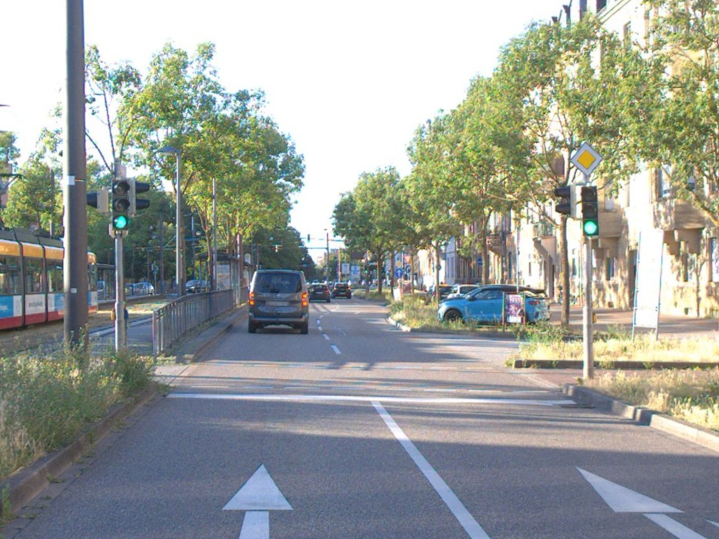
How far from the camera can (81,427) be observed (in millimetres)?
9127

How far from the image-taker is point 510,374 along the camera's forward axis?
60.8 feet

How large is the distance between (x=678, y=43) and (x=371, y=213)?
51.8 metres

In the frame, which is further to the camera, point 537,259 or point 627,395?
point 537,259

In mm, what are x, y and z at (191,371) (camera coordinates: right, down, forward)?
(-2980, 1716, 18419)

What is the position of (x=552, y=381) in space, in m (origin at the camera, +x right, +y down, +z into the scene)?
(3.14, 1.75, 17.20)

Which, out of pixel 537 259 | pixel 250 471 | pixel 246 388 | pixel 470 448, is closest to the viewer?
pixel 250 471

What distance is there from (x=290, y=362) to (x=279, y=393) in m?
5.40

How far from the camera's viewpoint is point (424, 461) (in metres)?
9.35

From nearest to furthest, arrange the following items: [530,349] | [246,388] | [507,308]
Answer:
[246,388] → [530,349] → [507,308]

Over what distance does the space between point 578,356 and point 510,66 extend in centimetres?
1415

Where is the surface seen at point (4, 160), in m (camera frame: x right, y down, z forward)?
(-15.53, -4.54, 45.14)

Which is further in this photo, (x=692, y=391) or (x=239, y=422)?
(x=692, y=391)

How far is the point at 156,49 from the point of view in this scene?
3090cm

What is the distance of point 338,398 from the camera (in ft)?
47.0

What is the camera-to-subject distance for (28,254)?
35907 millimetres

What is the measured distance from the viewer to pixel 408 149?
46.6 m

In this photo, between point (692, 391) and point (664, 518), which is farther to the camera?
point (692, 391)

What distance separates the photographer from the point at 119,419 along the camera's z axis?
36.6 feet

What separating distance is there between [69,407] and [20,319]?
26.9 metres

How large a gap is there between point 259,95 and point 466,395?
19.7 m

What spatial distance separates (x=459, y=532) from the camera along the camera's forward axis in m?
6.67

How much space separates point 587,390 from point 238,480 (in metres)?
7.98
